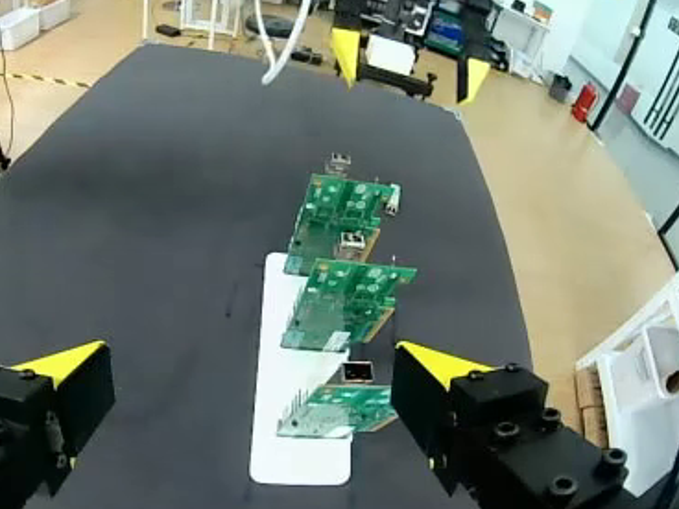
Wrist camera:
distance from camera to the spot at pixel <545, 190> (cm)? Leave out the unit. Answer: 230.0
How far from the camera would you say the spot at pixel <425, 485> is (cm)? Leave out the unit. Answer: 29.6
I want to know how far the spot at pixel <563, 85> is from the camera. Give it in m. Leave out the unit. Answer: 3.736
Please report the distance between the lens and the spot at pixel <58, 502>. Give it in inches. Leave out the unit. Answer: 7.5
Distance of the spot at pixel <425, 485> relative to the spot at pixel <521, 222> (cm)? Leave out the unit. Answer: 196.1
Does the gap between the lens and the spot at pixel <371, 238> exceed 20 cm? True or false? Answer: true
